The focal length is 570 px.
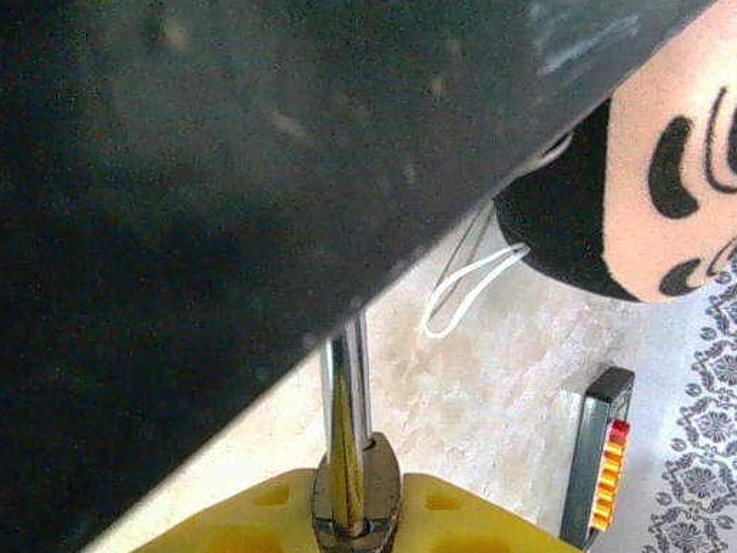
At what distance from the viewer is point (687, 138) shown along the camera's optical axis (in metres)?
0.15

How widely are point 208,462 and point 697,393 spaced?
1.935 ft

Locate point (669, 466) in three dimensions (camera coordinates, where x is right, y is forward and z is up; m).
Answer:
(0.316, 0.587, -0.199)

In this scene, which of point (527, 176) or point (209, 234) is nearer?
point (209, 234)

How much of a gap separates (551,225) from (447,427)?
0.10m

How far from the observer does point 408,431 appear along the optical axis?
0.698ft

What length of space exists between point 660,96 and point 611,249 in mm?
48

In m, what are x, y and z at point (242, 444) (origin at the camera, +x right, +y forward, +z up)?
(-0.033, 0.144, -0.044)

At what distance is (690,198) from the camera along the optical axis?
0.16 metres

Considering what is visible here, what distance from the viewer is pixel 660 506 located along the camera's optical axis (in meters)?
0.59

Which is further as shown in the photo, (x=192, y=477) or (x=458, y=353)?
(x=458, y=353)

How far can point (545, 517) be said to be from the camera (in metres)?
0.40

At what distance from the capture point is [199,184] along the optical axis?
4.1 cm

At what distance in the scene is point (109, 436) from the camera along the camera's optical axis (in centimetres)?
4.2

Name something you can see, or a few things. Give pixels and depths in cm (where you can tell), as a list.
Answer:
- padlock [357, 516]: 7.7 cm
- thin silver shackle [347, 393]

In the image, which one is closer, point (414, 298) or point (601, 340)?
point (414, 298)

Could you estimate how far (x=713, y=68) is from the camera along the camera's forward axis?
0.15 metres

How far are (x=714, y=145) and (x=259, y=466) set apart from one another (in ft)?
0.49
